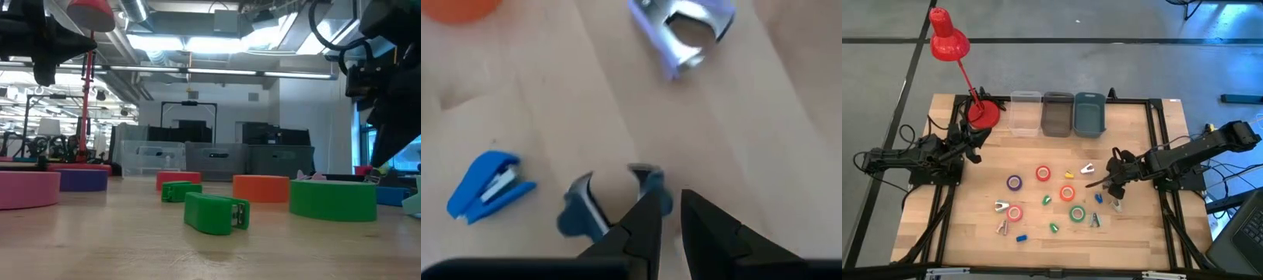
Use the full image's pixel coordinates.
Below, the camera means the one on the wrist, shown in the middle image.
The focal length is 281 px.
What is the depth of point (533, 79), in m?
0.160
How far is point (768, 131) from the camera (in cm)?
15.1
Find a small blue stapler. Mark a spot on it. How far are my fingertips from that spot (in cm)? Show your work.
Where the fingertips would meet: pixel (673, 201), depth ~ 10.9 cm
Small blue stapler: pixel (489, 185), depth ~ 14.0 cm
Ahead = object depth - fingertip depth = 14.0 - 10.9 = 3.1 cm
Right of the fingertips ~ -9.0 cm
Down from the fingertips ~ -0.2 cm
Total distance = sqrt(ahead**2 + right**2 + down**2) = sqrt(3.1**2 + (-9.0)**2 + (-0.2)**2) = 9.5 cm
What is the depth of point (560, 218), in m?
0.149
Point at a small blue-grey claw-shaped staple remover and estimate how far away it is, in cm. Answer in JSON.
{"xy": [598, 206], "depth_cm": 14.9}
